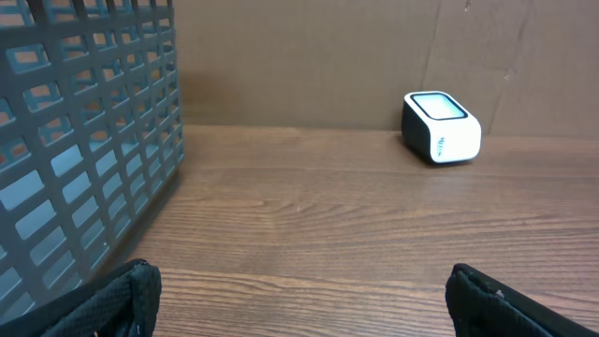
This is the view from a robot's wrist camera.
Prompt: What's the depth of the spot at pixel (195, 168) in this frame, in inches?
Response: The spot at pixel (195, 168) sits 19.0 inches from the camera.

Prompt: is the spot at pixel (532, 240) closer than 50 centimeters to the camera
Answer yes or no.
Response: yes

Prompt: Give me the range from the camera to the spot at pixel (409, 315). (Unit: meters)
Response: The spot at pixel (409, 315) lies at roughly 0.262 meters from the camera.

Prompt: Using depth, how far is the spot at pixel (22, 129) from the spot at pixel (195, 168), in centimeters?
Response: The actual distance between the spot at pixel (22, 129) and the spot at pixel (195, 168) is close to 30.7 centimeters.

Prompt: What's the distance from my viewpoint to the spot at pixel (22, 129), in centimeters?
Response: The distance between the lens and the spot at pixel (22, 129) is 17.5 centimeters.

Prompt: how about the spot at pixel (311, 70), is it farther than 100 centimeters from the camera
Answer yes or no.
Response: no

